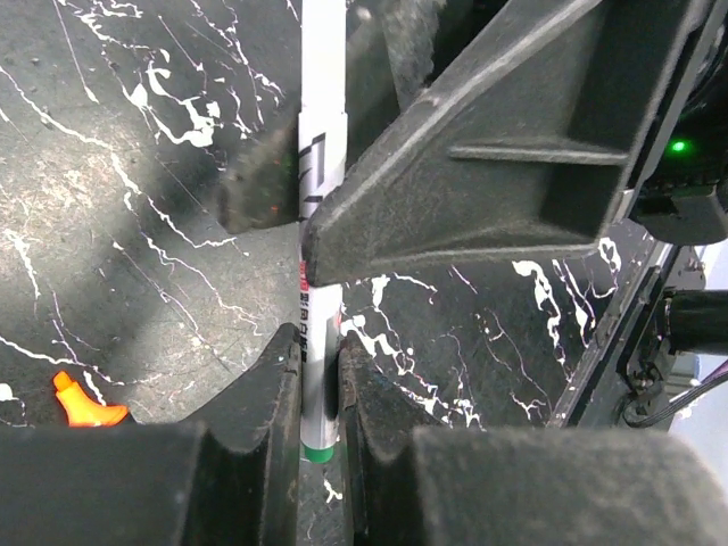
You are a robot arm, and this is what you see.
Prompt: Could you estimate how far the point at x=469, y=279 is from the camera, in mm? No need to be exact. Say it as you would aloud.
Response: three hundred thirty-six millimetres

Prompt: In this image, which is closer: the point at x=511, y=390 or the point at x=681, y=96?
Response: the point at x=681, y=96

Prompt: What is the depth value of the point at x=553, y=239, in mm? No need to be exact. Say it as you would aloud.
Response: one hundred twenty millimetres

